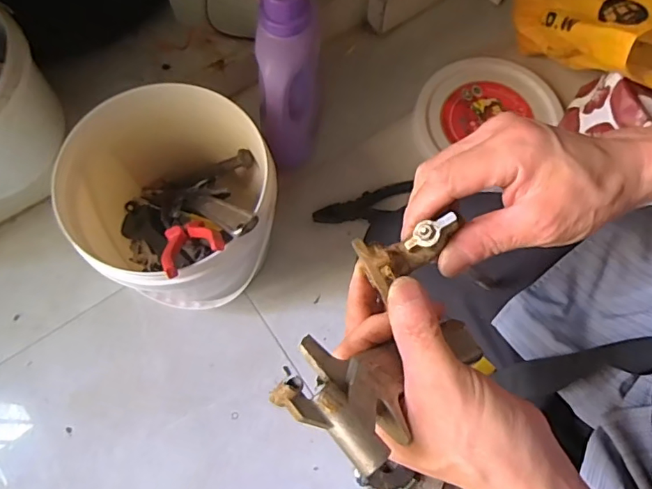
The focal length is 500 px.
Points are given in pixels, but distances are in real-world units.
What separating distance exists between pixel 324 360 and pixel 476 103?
24.93 inches

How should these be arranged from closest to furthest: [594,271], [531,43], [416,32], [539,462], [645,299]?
[539,462]
[645,299]
[594,271]
[531,43]
[416,32]

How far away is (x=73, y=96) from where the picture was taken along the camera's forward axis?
72.2cm

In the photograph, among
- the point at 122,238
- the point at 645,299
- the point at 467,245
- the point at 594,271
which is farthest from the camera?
the point at 122,238

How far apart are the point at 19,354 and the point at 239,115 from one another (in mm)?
442

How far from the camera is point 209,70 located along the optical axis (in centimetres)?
72.5

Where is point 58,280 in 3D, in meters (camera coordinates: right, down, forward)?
(-0.381, 0.051, 0.714)

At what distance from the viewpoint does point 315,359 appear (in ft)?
0.847

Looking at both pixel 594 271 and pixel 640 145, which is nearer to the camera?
pixel 640 145

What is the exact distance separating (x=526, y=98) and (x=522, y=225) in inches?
23.58

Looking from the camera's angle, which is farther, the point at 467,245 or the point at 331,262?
the point at 331,262

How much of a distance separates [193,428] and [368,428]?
478 mm

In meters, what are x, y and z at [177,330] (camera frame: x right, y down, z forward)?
(-0.206, 0.120, 0.701)

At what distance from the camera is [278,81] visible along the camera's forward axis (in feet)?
2.006

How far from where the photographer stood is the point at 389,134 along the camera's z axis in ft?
2.582

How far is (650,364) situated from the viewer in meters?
0.333

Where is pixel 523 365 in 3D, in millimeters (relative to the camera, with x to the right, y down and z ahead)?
(174, 107, 443)

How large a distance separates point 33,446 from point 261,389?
0.297m

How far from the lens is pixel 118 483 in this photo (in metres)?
0.629

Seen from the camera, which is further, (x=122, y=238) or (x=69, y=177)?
(x=122, y=238)

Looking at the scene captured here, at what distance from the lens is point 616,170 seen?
0.905 feet

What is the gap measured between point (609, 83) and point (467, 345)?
1.716 ft

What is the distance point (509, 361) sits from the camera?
46.4 cm
